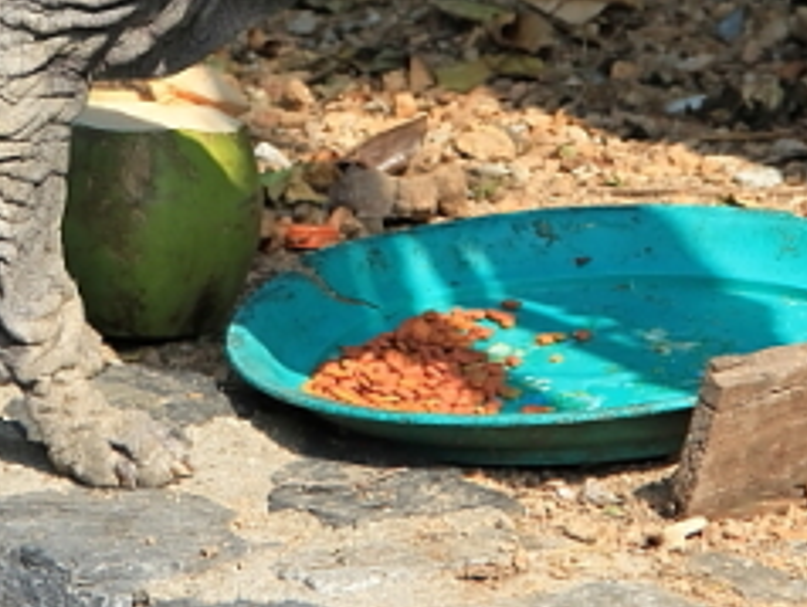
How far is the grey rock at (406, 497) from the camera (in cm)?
761.3
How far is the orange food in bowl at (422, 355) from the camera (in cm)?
847.7
